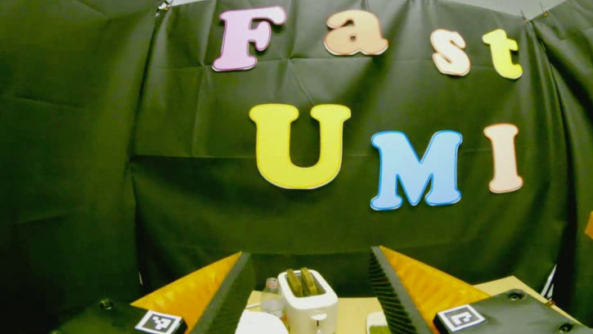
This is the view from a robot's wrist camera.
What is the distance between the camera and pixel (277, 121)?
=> That's 718 mm.
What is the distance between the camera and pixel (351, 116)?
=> That's 702 mm.
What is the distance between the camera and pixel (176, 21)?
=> That's 746 mm.
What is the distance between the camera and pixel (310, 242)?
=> That's 721 mm.
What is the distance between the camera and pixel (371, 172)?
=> That's 705 mm.
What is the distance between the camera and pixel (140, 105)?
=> That's 765 mm.
